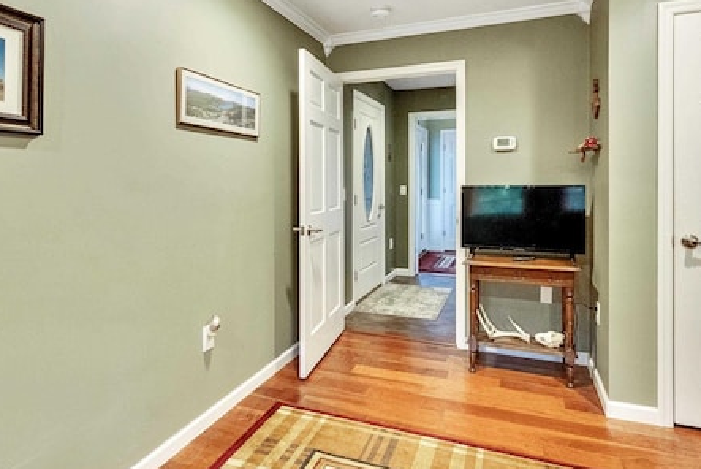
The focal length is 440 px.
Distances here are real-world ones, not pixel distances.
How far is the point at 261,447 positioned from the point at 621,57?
104 inches

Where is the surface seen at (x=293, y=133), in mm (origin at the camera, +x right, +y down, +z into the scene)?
(-407, -715, 3040)

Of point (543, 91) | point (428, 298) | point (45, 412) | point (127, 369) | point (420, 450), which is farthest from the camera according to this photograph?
point (428, 298)

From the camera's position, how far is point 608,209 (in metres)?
2.44

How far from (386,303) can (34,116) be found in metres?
3.77

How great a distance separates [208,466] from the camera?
6.48 feet

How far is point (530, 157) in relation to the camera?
3.15m

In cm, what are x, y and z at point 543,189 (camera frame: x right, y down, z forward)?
(125, -30, 295)

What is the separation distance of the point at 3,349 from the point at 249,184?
1479 millimetres

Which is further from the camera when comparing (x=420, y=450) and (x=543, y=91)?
(x=543, y=91)

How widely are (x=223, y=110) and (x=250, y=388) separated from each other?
1624 millimetres

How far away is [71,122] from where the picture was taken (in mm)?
1464

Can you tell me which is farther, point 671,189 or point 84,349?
point 671,189

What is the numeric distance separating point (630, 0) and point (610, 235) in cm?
120

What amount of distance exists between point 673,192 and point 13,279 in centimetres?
285

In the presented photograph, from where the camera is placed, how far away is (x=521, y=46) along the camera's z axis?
308cm

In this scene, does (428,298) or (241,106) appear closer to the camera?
(241,106)

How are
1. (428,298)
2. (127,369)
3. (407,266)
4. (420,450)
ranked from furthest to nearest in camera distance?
(407,266) > (428,298) > (420,450) > (127,369)

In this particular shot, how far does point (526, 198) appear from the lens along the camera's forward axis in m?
3.01

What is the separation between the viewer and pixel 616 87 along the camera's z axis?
7.65 feet

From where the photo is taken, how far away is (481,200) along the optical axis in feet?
10.2

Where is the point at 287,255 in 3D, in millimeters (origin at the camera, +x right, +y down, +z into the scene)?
(-446, 140, 3044)

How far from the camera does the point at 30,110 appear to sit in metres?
1.30
